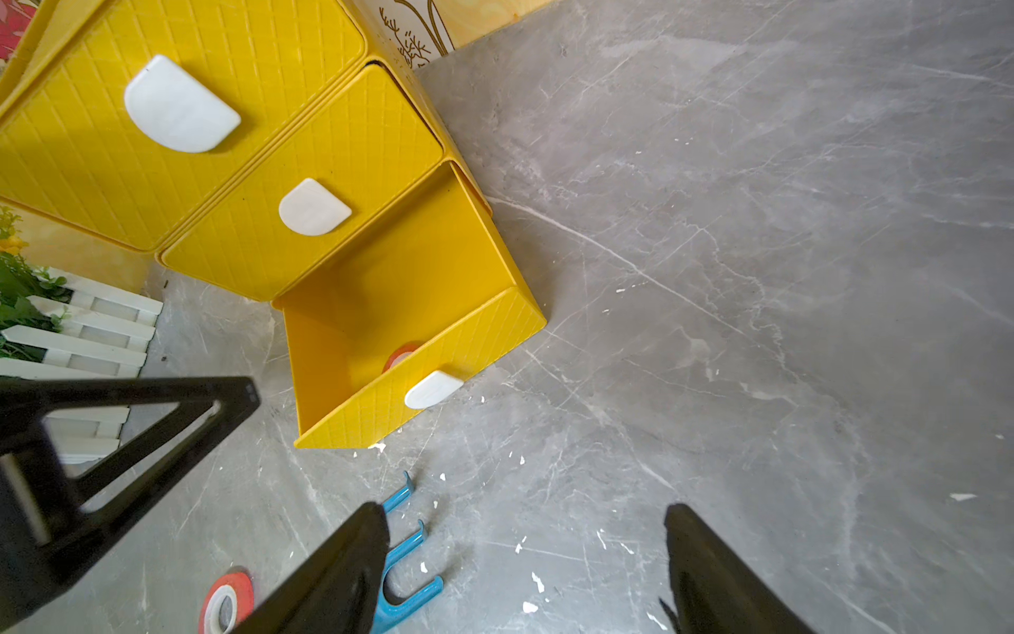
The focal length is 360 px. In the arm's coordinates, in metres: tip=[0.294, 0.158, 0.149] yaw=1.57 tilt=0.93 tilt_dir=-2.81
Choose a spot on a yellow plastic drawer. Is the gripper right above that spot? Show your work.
Yellow plastic drawer: at (364, 148)
Going straight down, the gripper lands at: (612, 500)
Gap right in the image ≈ -0.120 m
Gap up in the image ≈ 0.194 m
Image right, in the arm's axes = (cos(yaw), sin(yaw)) = (cos(1.57), sin(1.57)) = (0.001, 1.000)
Image up, in the arm's axes = (-sin(yaw), cos(yaw)) = (-1.000, 0.001)
Move = gap right × image right + gap up × image up = -0.120 × (0.001, 1.000) + 0.194 × (-1.000, 0.001) = (-0.194, -0.120) m
Target = tip + move = (0.294, 0.158) + (-0.194, -0.120) = (0.100, 0.038) m
Length of the move = √((-0.194)² + (-0.120)²) = 0.228 m
Lined up (within 0.02 m)? 0.228 ≥ 0.02, so no
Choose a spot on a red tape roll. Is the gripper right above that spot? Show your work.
Red tape roll: at (234, 586)
Going straight down, the gripper lands at: (612, 500)
Gap right in the image ≈ -0.319 m
Gap up in the image ≈ -0.070 m
Image right, in the arm's axes = (cos(yaw), sin(yaw)) = (cos(1.57), sin(1.57)) = (0.001, 1.000)
Image up, in the arm's axes = (-sin(yaw), cos(yaw)) = (-1.000, 0.001)
Move = gap right × image right + gap up × image up = -0.319 × (0.001, 1.000) + (-0.070) × (-1.000, 0.001) = (0.070, -0.319) m
Target = tip + move = (0.294, 0.158) + (0.070, -0.319) = (0.364, -0.161) m
Length of the move = √(0.070² + (-0.319)²) = 0.327 m
Lined up (within 0.02 m)? 0.327 ≥ 0.02, so no
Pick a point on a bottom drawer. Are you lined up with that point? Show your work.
Bottom drawer: at (424, 282)
Going straight down, the gripper lands at: (612, 500)
Gap right in the image ≈ -0.153 m
Gap up in the image ≈ 0.165 m
Image right, in the arm's axes = (cos(yaw), sin(yaw)) = (cos(1.57), sin(1.57)) = (0.001, 1.000)
Image up, in the arm's axes = (-sin(yaw), cos(yaw)) = (-1.000, 0.001)
Move = gap right × image right + gap up × image up = -0.153 × (0.001, 1.000) + 0.165 × (-1.000, 0.001) = (-0.165, -0.153) m
Target = tip + move = (0.294, 0.158) + (-0.165, -0.153) = (0.129, 0.005) m
Length of the move = √((-0.165)² + (-0.153)²) = 0.225 m
Lined up (within 0.02 m)? 0.225 ≥ 0.02, so no
